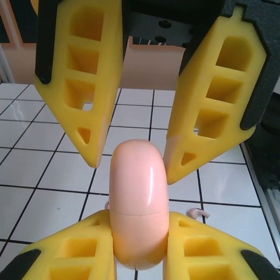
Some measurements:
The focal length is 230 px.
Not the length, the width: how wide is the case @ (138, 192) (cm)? approx. 1.9cm
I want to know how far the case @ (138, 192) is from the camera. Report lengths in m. approx. 0.073m
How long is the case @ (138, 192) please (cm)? approx. 4.4cm
